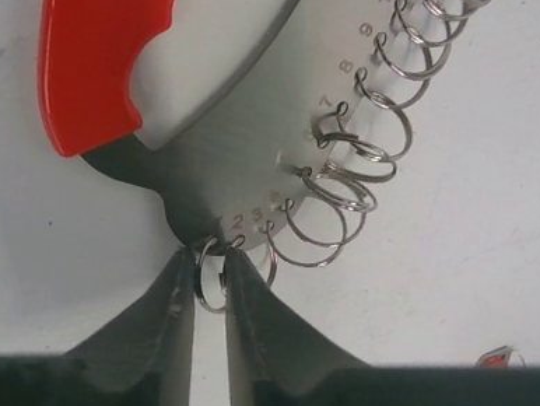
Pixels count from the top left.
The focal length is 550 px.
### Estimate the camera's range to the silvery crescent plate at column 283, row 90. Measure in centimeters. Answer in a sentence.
The camera sees the silvery crescent plate at column 283, row 90 at a depth of 13.9 centimetres.

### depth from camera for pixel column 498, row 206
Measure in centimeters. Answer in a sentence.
From where the picture was taken, pixel column 498, row 206 is about 22.3 centimetres away.

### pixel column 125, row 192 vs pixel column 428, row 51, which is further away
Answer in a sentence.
Ranking pixel column 125, row 192 and pixel column 428, row 51 by depth, the farther comes out as pixel column 428, row 51.

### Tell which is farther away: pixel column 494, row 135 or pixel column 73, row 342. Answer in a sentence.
Comparing how far pixel column 494, row 135 and pixel column 73, row 342 are from the camera, the farther is pixel column 494, row 135.

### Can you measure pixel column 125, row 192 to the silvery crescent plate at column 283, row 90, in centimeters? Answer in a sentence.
The real-world distance between pixel column 125, row 192 and the silvery crescent plate at column 283, row 90 is approximately 4.7 centimetres.

